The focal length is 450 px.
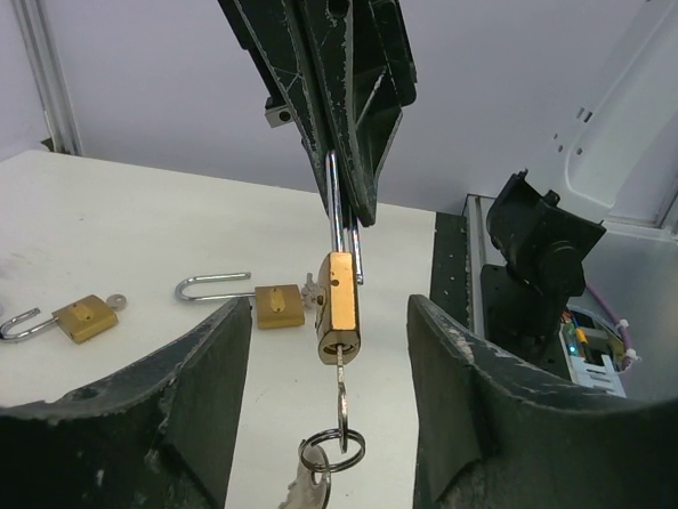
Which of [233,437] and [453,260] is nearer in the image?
[233,437]

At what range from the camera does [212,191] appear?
67.5cm

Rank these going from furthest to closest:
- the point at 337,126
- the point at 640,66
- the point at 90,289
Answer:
1. the point at 90,289
2. the point at 640,66
3. the point at 337,126

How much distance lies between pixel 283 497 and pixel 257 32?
27.9 cm

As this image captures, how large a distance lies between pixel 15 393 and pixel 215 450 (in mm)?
345

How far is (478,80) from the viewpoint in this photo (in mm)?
623

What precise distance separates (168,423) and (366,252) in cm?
49.1

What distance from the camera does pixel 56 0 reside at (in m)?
0.690

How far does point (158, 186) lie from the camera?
2.222 ft

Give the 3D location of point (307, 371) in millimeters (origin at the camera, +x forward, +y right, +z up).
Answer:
(391, -28, -102)

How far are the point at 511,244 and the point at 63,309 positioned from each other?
0.411m

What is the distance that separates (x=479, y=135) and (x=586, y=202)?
0.348 metres

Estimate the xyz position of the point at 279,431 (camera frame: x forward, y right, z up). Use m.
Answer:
(0.338, -0.045, -0.134)

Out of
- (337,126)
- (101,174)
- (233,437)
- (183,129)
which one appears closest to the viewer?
(233,437)

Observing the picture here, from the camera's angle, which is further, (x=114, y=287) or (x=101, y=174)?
(x=101, y=174)

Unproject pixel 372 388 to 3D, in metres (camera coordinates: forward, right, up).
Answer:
(0.380, 0.028, -0.114)

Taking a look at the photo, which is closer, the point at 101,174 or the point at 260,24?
the point at 260,24

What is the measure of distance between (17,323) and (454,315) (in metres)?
0.431

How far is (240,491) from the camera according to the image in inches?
11.76

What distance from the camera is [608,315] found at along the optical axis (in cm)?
47.0

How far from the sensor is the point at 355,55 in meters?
0.193

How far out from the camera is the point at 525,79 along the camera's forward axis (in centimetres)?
61.0

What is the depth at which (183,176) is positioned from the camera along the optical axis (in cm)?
71.2
